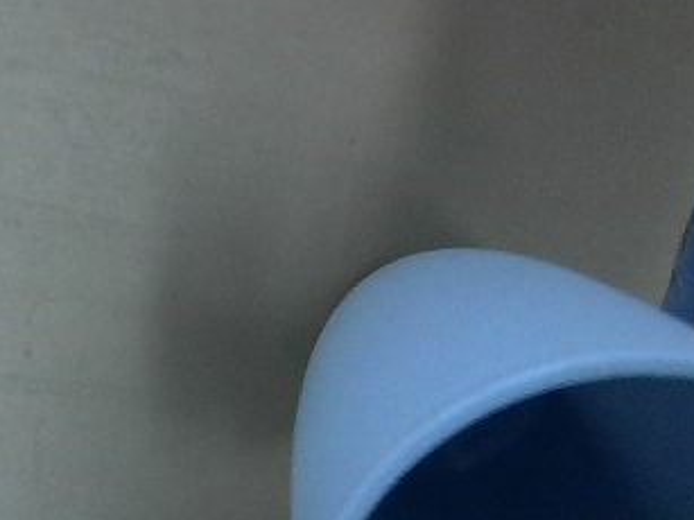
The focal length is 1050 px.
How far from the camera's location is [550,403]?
23.5 cm

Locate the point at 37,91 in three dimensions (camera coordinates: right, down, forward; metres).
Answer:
(-0.063, -0.035, 0.210)

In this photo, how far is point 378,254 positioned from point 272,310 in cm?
2.6

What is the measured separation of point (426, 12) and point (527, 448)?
96 millimetres

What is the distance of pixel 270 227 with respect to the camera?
22.3 centimetres

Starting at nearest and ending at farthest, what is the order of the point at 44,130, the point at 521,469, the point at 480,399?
1. the point at 480,399
2. the point at 44,130
3. the point at 521,469

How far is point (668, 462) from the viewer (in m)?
0.202

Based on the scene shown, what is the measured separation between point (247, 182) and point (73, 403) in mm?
63

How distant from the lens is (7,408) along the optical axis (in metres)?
0.226

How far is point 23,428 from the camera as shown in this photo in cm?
22.8

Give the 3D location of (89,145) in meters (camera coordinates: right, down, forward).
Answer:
(-0.054, -0.024, 0.214)

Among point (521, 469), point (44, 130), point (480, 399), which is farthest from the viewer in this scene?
point (521, 469)

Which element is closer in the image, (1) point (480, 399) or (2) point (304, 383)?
(1) point (480, 399)

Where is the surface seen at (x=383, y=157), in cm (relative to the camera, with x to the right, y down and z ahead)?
(0.7, -2.2, 22.3)

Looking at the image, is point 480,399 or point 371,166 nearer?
point 480,399

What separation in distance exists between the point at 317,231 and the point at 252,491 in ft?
0.205

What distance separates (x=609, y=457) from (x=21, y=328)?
12.5cm

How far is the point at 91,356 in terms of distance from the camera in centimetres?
22.6

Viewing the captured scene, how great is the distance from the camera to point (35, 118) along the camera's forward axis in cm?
21.1

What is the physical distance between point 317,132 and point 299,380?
2.17 inches

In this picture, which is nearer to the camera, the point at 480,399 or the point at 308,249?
the point at 480,399

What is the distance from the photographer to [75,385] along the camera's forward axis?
22.7 cm

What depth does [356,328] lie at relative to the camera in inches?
7.68
